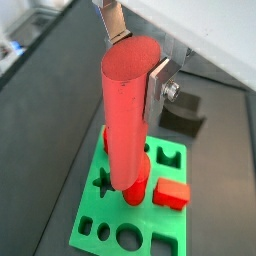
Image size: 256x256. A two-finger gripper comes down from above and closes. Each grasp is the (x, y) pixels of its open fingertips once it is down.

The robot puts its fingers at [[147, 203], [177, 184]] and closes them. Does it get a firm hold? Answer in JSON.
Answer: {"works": false, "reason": "blocked"}

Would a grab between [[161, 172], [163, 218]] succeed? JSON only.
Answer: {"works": true}

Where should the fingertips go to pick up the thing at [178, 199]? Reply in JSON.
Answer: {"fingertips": [[171, 177], [171, 216]]}

